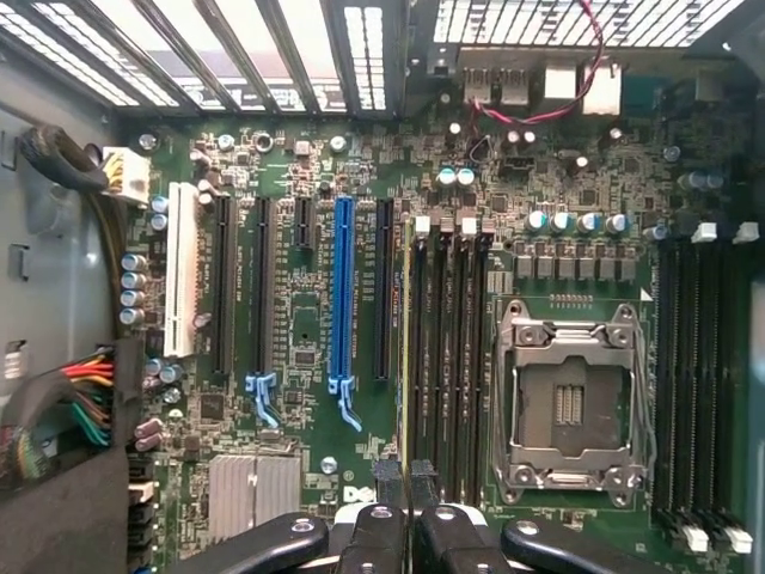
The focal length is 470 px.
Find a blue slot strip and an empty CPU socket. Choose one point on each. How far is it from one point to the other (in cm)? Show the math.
Blue slot strip: at (342, 299), depth ~ 23.7 cm
Empty CPU socket: at (570, 401), depth ~ 24.0 cm
Gap in the image plane ~ 12.8 cm
Depth gap = 24.0 - 23.7 = 0.3 cm
Distance = sqrt(gap in the image plane**2 + depth gap**2) = sqrt(12.8**2 + 0.3**2) = 12.8 cm
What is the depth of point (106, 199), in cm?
23.2
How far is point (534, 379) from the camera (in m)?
0.240
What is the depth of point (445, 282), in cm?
24.2
